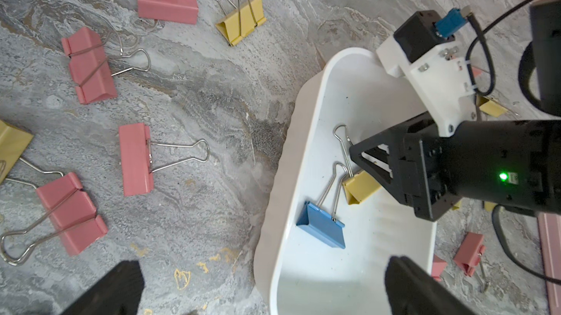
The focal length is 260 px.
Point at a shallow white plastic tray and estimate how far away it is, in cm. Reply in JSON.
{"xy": [320, 286], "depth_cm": 26.4}
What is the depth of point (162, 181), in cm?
22.1
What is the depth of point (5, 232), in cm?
17.9
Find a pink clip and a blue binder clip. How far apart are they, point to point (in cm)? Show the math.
Pink clip: at (467, 258), depth ≈ 34.1 cm
Blue binder clip: at (320, 223), depth ≈ 25.6 cm
Difference in the image plane ≈ 22.5 cm
Depth difference = 34.1 - 25.6 = 8.5 cm
Total distance = sqrt(difference in the image plane^2 + depth difference^2) = sqrt(22.5^2 + 8.5^2) = 24.1 cm
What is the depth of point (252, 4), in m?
0.254
